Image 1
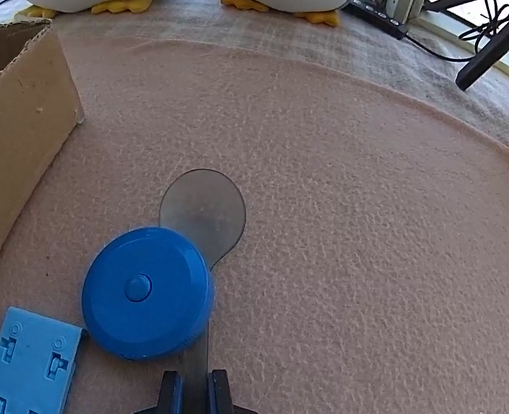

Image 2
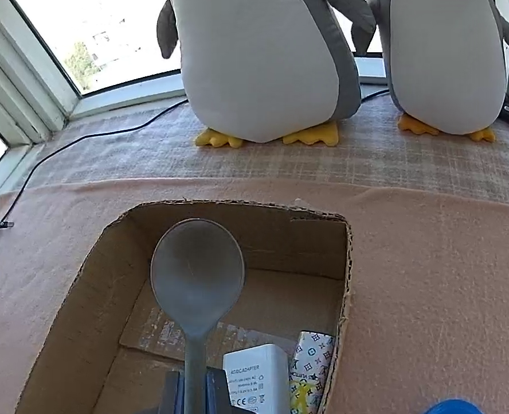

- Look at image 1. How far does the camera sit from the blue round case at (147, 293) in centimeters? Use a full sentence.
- The blue round case at (147, 293) lies at roughly 11.3 cm from the camera.
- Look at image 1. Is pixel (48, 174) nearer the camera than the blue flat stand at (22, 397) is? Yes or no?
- No.
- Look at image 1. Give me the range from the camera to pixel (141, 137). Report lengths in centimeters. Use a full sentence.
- The estimated depth of pixel (141, 137) from the camera is 17.9 cm.
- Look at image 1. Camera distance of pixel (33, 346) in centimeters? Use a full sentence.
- The estimated depth of pixel (33, 346) from the camera is 10.5 cm.
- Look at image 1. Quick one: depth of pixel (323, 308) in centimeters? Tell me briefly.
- Pixel (323, 308) has a depth from the camera of 13.7 cm.
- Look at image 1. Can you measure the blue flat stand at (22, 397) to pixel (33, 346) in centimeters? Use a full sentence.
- The distance separating the blue flat stand at (22, 397) and pixel (33, 346) is roughly 2.1 cm.
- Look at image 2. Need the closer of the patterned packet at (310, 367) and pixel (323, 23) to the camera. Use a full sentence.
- Of the patterned packet at (310, 367) and pixel (323, 23), the shallower in depth is the patterned packet at (310, 367).
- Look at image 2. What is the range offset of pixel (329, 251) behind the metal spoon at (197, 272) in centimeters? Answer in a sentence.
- The depth of pixel (329, 251) minus the depth of the metal spoon at (197, 272) comes out to 7.7 cm.
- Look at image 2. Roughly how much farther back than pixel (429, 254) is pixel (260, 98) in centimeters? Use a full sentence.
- Behind pixel (429, 254), at a greater camera distance, sits pixel (260, 98), by 8.8 cm.
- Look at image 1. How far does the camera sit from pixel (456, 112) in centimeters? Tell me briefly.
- Pixel (456, 112) sits 24.2 cm from the camera.
